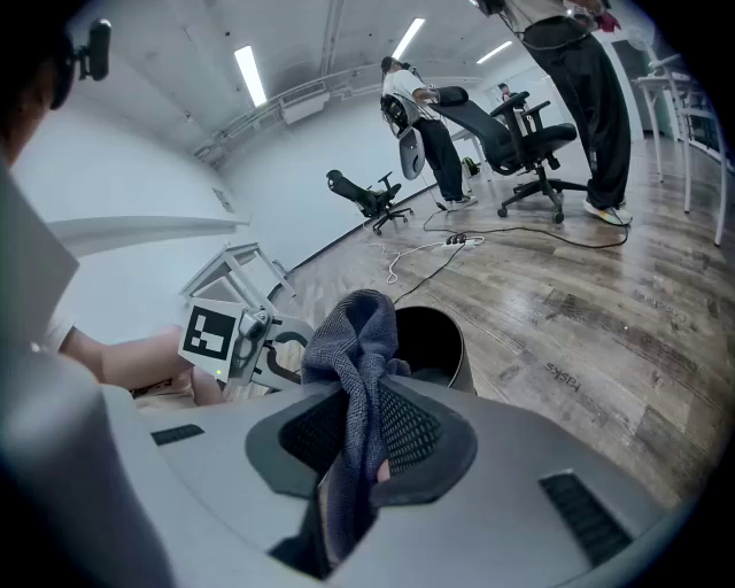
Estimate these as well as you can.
[request] How far does the camera sit from pixel 231,156? I need it in millimeters. No need to be exact.
[reply] 2317 mm
[request] How far does the camera sit from pixel 496,268? I need it in millimeters. No need to be exact.
[reply] 645 mm
[request] How far does the camera sit from the blue cloth at 356,343? I need it in millimeters. No need to be exact.
[reply] 104 mm
[request] How far does the camera sit from pixel 401,404? I need it in millimeters. No need to be exact.
[reply] 77 mm
